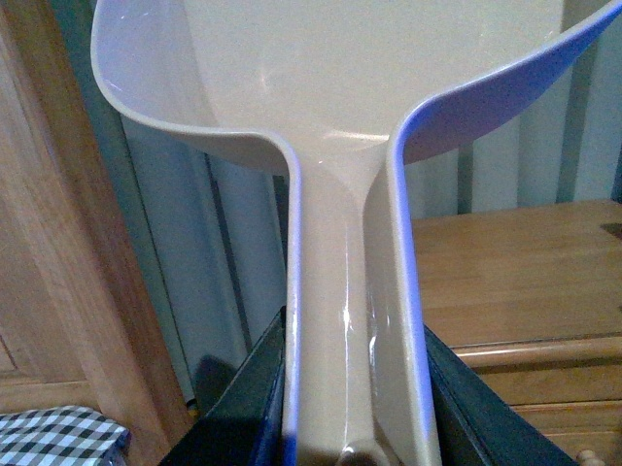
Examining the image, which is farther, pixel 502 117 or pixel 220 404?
pixel 502 117

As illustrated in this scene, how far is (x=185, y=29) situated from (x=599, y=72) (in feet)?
2.49

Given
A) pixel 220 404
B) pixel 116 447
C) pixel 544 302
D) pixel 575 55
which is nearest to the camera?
pixel 220 404

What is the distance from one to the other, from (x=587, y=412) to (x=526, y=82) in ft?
1.69

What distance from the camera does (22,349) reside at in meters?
0.40

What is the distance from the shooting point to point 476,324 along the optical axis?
1.541ft

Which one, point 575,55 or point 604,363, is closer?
point 575,55

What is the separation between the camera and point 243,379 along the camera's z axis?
0.07m

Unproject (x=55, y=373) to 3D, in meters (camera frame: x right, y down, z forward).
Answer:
(-0.263, 0.140, 0.397)

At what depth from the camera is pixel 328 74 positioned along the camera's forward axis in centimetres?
18.6

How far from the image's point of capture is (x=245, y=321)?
891 millimetres

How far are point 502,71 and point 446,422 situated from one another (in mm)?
77

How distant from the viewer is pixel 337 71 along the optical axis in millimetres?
185

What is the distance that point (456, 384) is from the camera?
0.07m

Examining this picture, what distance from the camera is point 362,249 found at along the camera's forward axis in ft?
0.33

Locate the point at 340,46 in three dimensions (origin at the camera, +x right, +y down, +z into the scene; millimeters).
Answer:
(15, -93, 186)

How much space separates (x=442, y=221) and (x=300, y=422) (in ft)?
2.55

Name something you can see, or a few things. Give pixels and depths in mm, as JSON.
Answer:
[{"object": "beige dustpan", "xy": [330, 78], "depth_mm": 185}, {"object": "black-and-white checked cloth", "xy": [50, 438], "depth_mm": 362}]
